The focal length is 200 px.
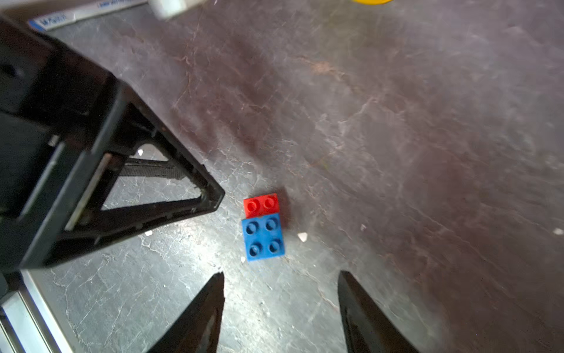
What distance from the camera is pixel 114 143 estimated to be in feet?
0.233

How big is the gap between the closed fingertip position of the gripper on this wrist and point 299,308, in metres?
0.119

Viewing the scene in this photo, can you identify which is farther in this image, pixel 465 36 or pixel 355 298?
pixel 465 36

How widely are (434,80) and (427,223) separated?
0.138 meters

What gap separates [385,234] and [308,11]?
238mm

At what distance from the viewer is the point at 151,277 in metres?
0.199

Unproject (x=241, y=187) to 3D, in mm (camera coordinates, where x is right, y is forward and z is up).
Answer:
(-39, 205, -14)

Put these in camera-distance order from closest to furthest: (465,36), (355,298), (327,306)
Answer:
(355,298), (327,306), (465,36)

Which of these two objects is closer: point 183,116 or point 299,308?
point 299,308

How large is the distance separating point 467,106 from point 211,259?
29.9 cm

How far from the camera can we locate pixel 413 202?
0.642 feet

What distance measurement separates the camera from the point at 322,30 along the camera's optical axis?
220 millimetres

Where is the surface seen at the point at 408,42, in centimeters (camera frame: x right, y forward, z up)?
(14.0, 21.4, 13.1)

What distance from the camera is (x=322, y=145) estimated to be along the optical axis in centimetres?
20.6

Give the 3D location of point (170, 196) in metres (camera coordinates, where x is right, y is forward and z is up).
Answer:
(-0.112, 0.207, -0.023)

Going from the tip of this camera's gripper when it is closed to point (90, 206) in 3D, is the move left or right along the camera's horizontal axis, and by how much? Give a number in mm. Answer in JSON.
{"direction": "left", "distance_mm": 72}

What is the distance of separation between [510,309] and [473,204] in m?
0.092

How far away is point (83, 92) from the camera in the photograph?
0.076 m

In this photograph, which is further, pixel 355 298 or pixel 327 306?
pixel 327 306

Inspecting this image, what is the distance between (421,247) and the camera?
191 millimetres

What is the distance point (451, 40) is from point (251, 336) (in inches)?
13.74

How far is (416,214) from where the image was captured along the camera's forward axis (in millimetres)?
194

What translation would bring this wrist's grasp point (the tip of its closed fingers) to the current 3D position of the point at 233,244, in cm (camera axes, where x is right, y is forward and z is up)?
(-4.6, 10.4, -1.6)

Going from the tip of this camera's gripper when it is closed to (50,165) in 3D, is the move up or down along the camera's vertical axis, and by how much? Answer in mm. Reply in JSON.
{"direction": "up", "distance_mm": 53}

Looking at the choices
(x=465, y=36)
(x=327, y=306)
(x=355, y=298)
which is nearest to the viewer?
(x=355, y=298)

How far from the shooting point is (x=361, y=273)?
0.191 metres

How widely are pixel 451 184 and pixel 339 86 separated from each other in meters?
0.146
